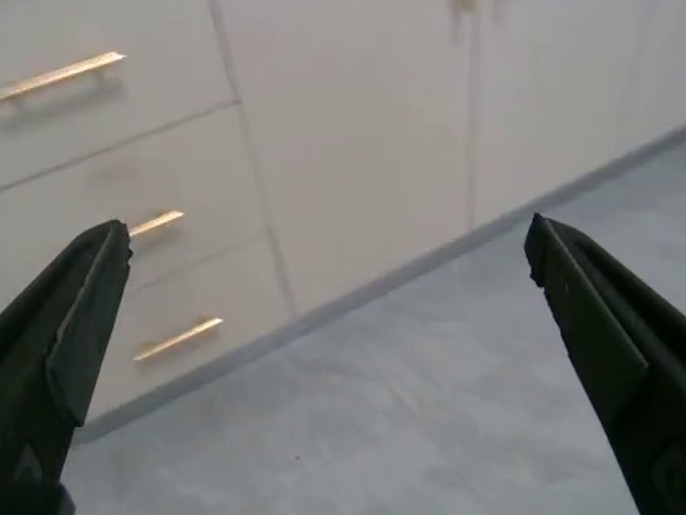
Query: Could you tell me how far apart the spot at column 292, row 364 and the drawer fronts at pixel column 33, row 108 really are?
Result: 62.7 cm
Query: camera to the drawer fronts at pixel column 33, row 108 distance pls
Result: 58.3 cm
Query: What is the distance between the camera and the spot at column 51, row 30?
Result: 54.6 cm
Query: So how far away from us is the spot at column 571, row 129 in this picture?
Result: 120.3 cm
